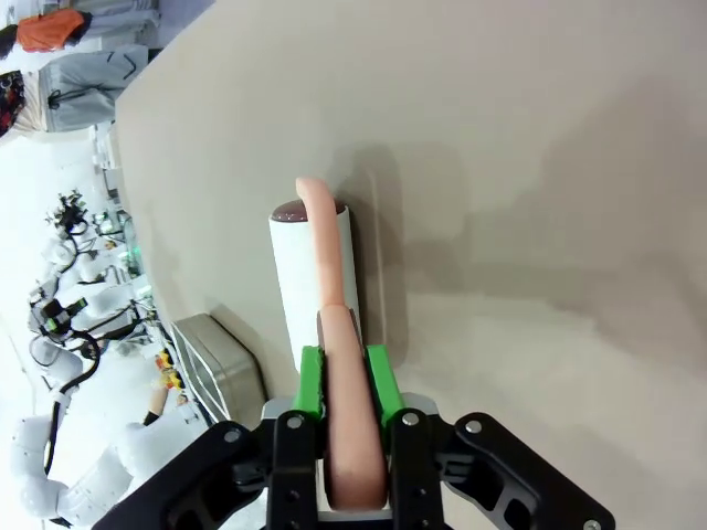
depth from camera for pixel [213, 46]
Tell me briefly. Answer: Around 299 mm.
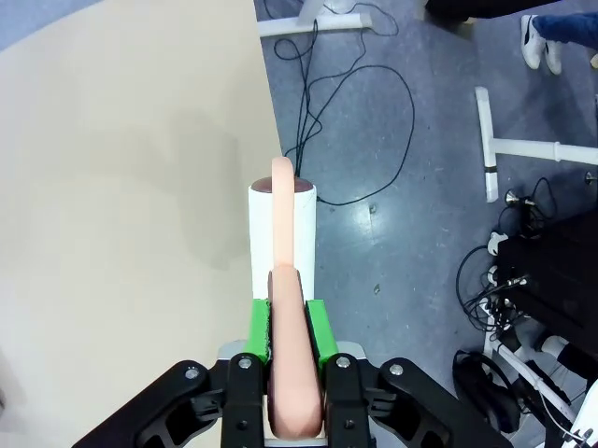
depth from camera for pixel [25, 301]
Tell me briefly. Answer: Around 305 mm.
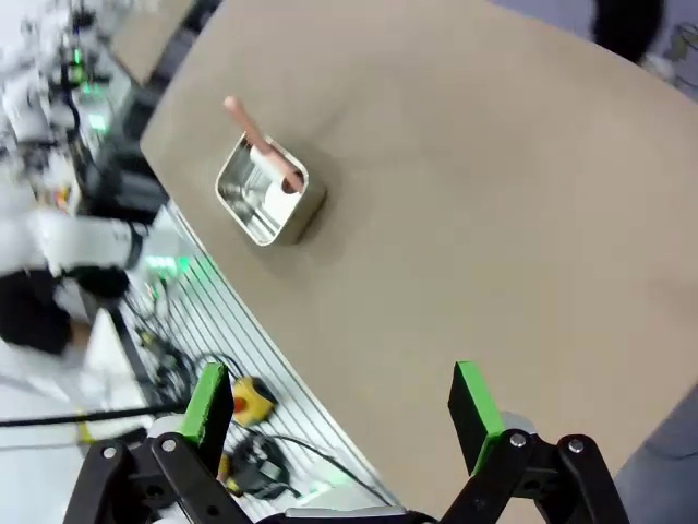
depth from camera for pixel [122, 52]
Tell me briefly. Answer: Around 1770 mm.
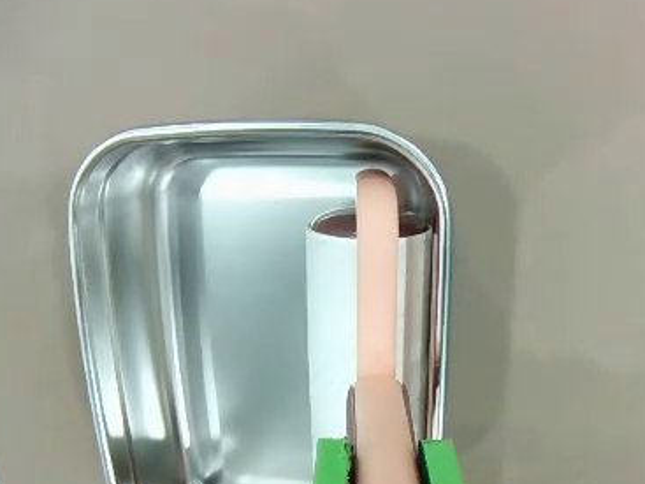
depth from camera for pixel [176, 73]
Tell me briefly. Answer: Around 251 mm.
